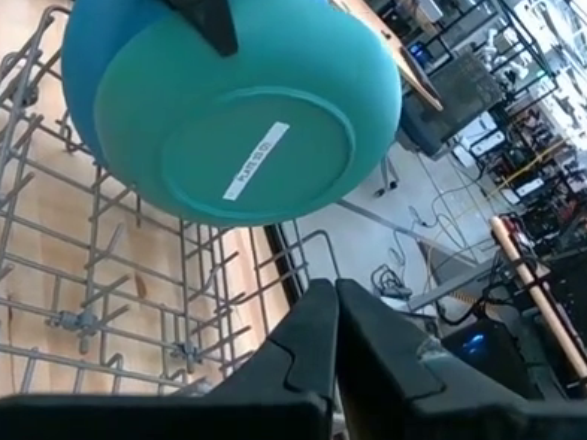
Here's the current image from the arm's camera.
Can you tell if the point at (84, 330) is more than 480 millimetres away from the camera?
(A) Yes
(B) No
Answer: B
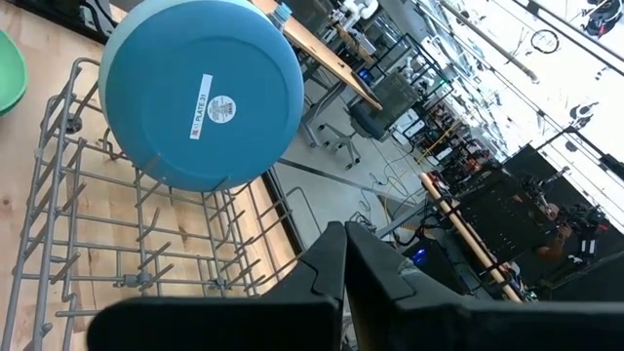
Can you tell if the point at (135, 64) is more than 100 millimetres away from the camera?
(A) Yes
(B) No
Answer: A
